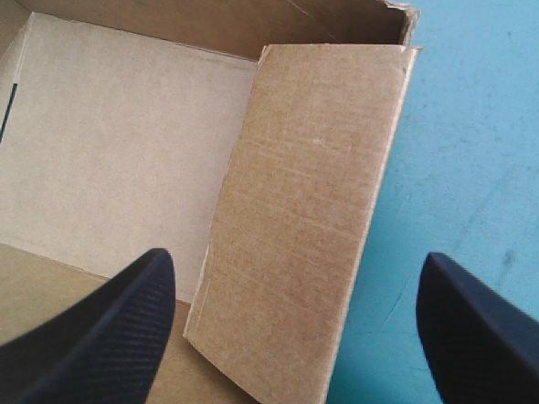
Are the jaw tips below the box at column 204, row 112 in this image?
yes
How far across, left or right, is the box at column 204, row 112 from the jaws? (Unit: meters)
0.064 to the left
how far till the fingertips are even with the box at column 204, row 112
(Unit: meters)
0.211
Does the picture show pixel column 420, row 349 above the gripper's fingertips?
no
